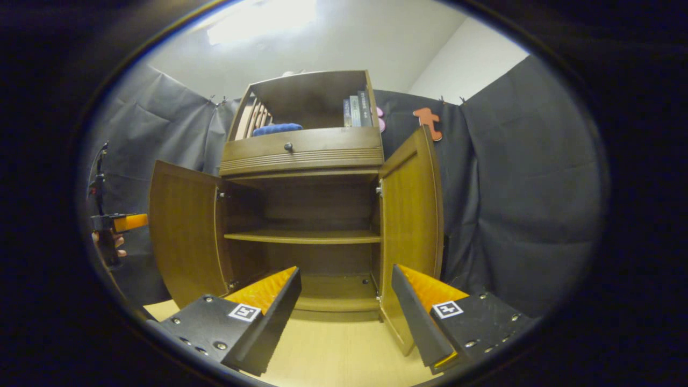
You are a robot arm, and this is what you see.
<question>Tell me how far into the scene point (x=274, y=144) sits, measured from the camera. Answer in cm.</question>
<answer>50.7</answer>
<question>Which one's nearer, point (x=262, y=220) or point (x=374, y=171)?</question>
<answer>point (x=374, y=171)</answer>
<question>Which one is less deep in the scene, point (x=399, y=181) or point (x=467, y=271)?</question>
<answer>point (x=399, y=181)</answer>
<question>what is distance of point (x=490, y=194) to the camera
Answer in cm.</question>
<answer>75.3</answer>
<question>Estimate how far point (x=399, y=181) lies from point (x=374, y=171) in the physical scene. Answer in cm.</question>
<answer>16.8</answer>
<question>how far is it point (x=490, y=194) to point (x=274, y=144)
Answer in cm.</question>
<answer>113.5</answer>
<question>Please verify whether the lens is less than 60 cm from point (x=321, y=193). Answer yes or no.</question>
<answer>no</answer>
